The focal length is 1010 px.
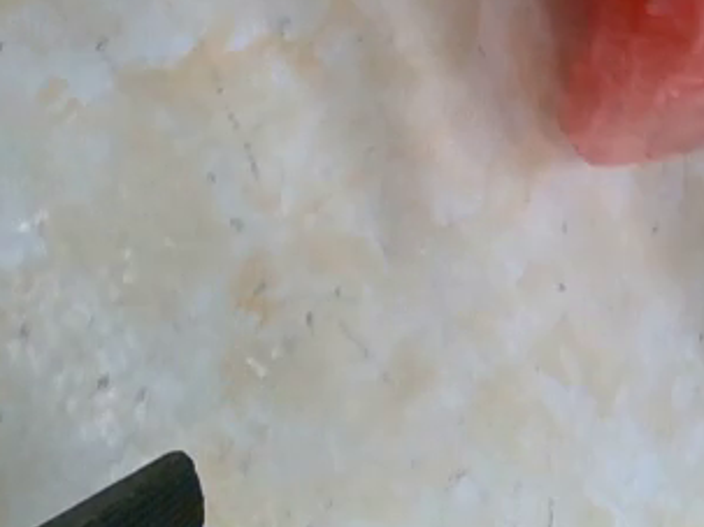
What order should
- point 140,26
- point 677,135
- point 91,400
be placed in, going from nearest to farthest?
point 91,400 < point 140,26 < point 677,135

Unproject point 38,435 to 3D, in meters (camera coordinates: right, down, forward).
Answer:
(-0.060, 0.034, 0.204)

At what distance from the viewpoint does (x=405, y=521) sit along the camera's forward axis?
252 mm

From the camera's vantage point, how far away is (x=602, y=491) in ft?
0.974

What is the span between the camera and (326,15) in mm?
262

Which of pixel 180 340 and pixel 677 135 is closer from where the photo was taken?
pixel 180 340

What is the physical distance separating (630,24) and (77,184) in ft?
0.524

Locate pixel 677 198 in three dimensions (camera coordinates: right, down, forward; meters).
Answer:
(0.113, -0.023, 0.339)

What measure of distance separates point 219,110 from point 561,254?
11.5 cm

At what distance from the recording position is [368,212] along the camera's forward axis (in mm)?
260

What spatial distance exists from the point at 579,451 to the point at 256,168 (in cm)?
12.9

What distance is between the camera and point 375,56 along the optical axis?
0.269m

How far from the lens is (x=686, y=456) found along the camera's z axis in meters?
0.323

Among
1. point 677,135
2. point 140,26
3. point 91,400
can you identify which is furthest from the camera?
point 677,135

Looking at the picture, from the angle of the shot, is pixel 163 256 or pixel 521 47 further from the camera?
pixel 521 47

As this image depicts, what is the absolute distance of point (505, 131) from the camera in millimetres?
294

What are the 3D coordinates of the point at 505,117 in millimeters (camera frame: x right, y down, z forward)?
(46, -43, 295)

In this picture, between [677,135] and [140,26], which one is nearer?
[140,26]

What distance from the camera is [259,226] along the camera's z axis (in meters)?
0.241

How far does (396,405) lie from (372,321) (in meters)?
0.022

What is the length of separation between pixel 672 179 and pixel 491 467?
5.15 inches

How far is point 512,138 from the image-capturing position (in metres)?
0.296

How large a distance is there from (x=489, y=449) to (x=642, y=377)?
0.073 metres
